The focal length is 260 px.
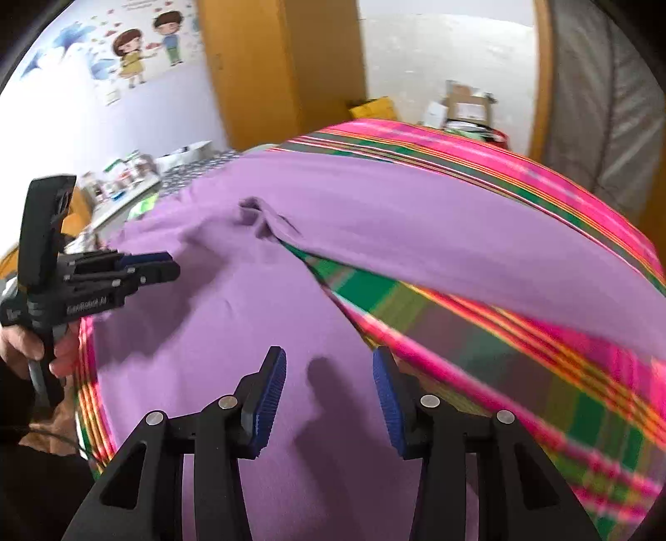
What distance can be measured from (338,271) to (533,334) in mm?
162

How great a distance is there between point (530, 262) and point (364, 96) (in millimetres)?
1528

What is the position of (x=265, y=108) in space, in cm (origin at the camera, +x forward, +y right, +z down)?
(103.3, -33.4, -88.8)

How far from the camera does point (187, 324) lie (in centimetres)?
18.0

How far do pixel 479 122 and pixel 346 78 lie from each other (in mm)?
741

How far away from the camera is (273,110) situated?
1025 millimetres

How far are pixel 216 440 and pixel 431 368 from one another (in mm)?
126

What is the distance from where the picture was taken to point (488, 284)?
16.9 centimetres

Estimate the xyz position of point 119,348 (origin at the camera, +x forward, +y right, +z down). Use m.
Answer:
(0.169, -0.194, 0.058)

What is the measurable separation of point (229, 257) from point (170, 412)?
0.145 metres

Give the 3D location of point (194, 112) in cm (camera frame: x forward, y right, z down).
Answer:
(123.7, -91.6, -115.1)

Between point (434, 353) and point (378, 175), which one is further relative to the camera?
point (378, 175)

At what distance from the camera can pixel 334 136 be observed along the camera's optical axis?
45.9cm

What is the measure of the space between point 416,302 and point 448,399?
0.240ft

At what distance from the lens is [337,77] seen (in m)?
1.013

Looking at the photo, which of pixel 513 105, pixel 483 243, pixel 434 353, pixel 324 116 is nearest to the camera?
pixel 434 353

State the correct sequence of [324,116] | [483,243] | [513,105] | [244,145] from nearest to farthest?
[483,243] < [513,105] < [324,116] < [244,145]

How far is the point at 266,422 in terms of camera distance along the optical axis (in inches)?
3.07

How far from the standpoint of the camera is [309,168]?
0.332 metres

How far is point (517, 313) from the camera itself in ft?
0.507

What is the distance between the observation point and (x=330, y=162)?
337 mm

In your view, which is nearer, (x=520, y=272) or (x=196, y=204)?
(x=520, y=272)

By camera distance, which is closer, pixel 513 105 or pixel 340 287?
pixel 340 287
